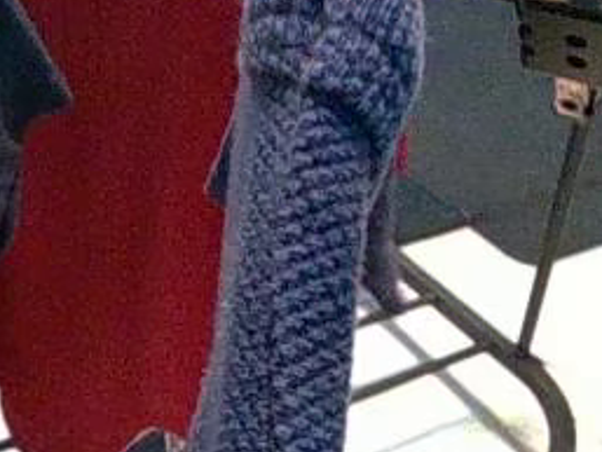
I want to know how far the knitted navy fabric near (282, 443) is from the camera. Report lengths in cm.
6.6cm
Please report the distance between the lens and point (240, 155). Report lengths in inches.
2.9in
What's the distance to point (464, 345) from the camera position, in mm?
1374mm
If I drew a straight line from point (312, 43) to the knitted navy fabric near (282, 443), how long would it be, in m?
0.028m
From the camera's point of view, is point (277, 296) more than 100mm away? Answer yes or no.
No
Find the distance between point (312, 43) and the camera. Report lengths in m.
0.069m
